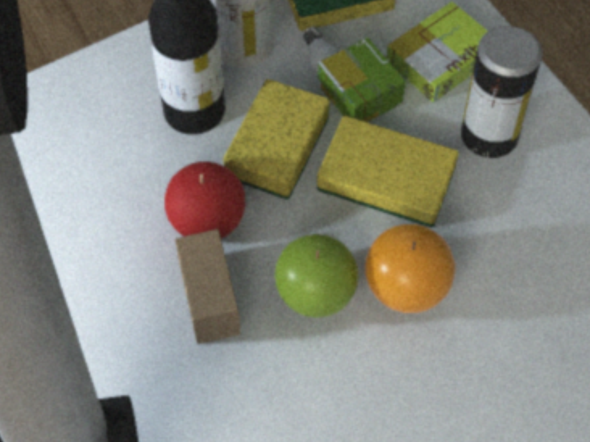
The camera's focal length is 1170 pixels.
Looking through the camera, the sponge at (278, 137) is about 1064 mm away.
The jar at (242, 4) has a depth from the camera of 1053 mm.
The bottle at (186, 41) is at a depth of 983 mm.
